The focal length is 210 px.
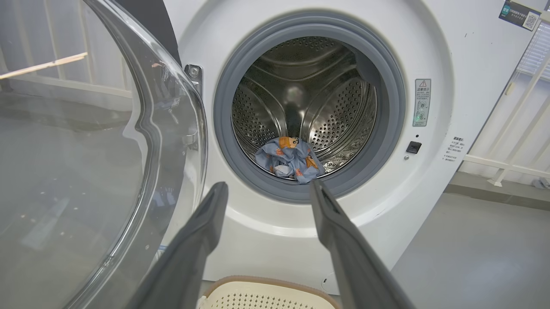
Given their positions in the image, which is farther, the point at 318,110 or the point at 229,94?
the point at 318,110

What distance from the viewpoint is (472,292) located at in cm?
59.5

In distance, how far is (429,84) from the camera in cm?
32.1

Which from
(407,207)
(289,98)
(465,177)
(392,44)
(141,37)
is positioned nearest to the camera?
(141,37)

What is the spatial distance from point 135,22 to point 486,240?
4.266 feet

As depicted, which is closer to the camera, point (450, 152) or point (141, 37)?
point (141, 37)

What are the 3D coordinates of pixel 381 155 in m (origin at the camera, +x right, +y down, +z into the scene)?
(0.194, 0.013, 0.374)

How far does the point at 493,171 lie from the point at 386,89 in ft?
4.519

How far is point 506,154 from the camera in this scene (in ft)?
3.547

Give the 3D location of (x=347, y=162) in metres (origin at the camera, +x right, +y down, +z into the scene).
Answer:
(0.155, 0.031, 0.439)

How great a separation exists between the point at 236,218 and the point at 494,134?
1.408 metres

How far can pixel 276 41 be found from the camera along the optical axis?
11.68 inches

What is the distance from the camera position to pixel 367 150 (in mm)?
401

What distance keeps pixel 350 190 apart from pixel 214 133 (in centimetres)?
27.7

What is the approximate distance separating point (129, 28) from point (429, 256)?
3.241 ft

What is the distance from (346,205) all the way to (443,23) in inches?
13.19

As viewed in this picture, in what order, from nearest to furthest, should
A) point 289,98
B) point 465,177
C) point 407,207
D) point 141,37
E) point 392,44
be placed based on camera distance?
1. point 141,37
2. point 392,44
3. point 407,207
4. point 289,98
5. point 465,177

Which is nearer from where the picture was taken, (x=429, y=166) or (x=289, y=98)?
(x=429, y=166)

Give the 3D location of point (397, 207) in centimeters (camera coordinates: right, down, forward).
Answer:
(24.1, 11.6, 40.1)

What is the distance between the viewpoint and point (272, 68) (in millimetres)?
595

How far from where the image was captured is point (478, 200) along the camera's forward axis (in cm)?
111.6

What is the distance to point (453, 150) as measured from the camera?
35.0 centimetres

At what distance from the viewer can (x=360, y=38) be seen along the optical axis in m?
0.292
